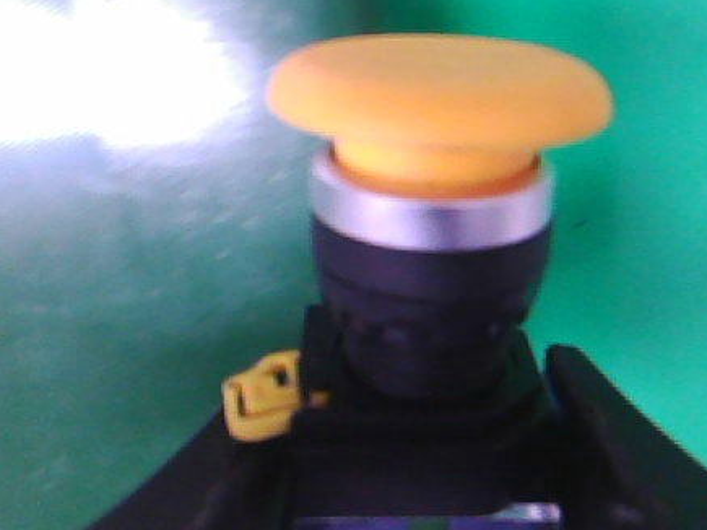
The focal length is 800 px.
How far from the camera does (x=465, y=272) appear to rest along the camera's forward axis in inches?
3.47

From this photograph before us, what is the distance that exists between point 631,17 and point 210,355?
15.5 cm

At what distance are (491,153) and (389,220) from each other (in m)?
0.014

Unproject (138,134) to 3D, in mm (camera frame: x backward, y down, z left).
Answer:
(-163, -26, 43)

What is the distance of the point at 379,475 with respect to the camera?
98mm

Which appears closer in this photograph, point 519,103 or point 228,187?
point 519,103

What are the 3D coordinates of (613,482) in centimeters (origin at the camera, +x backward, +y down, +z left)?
(-8.4, 2.2, -2.7)

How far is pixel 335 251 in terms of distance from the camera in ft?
0.305

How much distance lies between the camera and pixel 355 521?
10.4 centimetres

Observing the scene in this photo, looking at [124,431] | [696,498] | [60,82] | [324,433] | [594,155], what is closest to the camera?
[696,498]

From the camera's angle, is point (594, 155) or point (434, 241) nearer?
point (434, 241)

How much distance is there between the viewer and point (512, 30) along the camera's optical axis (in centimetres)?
22.8

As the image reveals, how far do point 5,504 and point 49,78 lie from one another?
0.308 feet

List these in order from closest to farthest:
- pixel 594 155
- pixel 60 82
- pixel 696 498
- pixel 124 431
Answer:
pixel 696 498 < pixel 60 82 < pixel 124 431 < pixel 594 155

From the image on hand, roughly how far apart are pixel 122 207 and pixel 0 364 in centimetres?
4.3

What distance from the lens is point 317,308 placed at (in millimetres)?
115

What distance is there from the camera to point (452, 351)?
0.305 ft

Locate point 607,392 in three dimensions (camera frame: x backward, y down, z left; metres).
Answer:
(-0.099, 0.016, -0.031)

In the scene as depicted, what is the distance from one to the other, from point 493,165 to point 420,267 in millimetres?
14

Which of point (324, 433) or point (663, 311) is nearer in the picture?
point (324, 433)

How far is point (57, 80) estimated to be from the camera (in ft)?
0.523

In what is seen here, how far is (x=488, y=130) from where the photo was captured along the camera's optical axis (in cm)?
8.6

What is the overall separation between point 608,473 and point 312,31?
0.353 ft
